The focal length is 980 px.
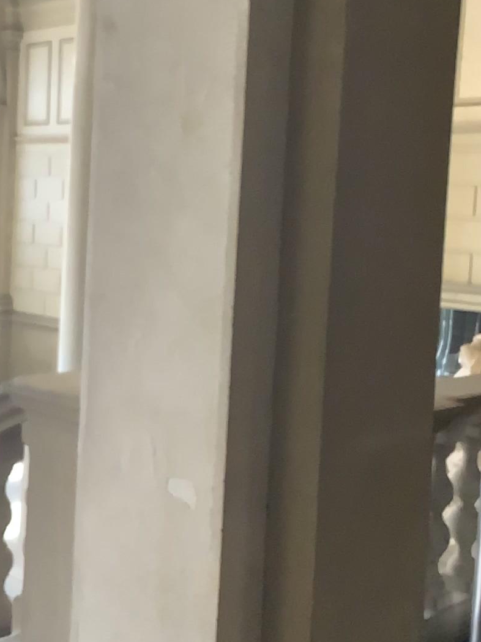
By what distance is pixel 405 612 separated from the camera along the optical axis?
278 cm

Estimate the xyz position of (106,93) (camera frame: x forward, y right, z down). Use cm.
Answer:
(261, -36, -61)

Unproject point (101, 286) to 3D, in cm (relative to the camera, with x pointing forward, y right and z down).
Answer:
(263, -37, -9)

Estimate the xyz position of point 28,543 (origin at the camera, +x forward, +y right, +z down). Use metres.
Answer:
(3.21, -0.69, 0.72)

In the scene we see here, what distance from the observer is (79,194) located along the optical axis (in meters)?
2.66

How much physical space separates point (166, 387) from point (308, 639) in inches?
27.9

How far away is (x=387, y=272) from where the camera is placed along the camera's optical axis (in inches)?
103

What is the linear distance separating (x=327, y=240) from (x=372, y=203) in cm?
19

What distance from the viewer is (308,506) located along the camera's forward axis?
2.47 metres

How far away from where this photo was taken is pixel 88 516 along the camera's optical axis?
2716 mm

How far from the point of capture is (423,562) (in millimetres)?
2928

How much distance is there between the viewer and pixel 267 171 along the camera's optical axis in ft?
7.97

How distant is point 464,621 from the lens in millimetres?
3590

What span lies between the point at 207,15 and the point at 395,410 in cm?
116

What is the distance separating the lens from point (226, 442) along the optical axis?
2.39 metres
